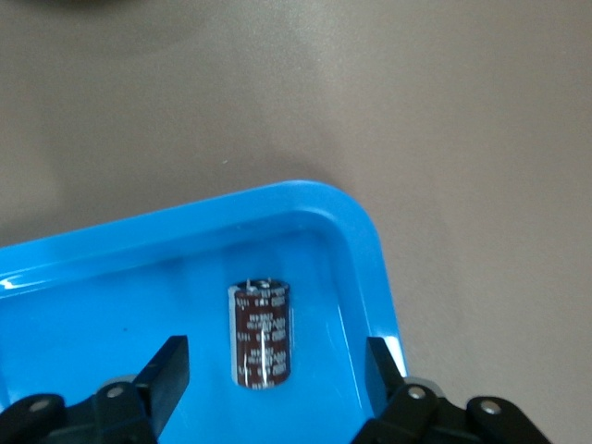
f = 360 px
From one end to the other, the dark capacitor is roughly 54 mm.
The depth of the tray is 192 mm.
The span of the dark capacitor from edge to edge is 30 mm.
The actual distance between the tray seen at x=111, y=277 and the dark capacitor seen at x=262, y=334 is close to 89 mm.
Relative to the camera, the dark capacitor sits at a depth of 173 mm.
